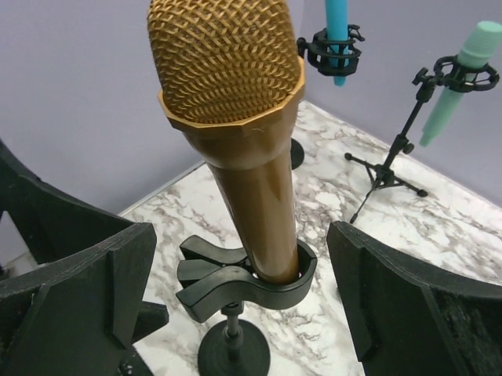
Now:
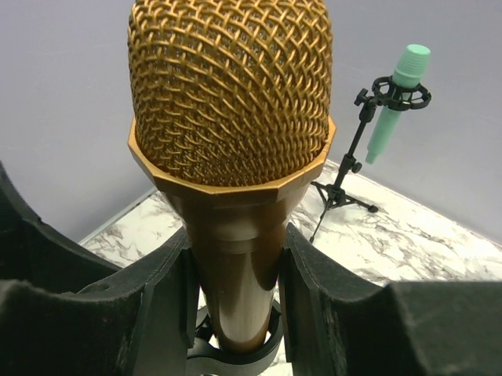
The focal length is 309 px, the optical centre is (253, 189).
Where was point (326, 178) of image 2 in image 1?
[377, 159]
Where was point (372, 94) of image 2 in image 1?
[432, 73]
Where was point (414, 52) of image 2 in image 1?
[484, 29]
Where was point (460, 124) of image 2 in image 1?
out of view
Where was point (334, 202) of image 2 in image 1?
[382, 182]
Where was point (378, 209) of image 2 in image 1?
[428, 194]
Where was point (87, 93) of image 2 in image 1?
hidden
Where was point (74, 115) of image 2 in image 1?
[147, 83]
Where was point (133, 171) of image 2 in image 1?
hidden
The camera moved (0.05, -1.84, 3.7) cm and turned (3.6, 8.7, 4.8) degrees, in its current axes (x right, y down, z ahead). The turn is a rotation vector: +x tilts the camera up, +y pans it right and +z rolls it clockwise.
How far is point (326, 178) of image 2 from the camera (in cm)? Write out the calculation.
In image 1: (377, 159)
Lens distortion: small
With the camera's turn undone = (377, 159) rotated by (-3.6, -8.7, -4.8) degrees = (323, 172)
Parallax in y = 172 - 178 = -6 px, too small to triangulate
Depth by eye ≈ 74.9 cm
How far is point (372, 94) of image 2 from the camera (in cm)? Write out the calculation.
In image 1: (432, 73)
Lens distortion: small
With the camera's turn undone = (432, 73) rotated by (-3.6, -8.7, -4.8) degrees = (363, 90)
Parallax in x = 363 - 372 = -9 px, too small to triangulate
Depth by eye ≈ 64.9 cm
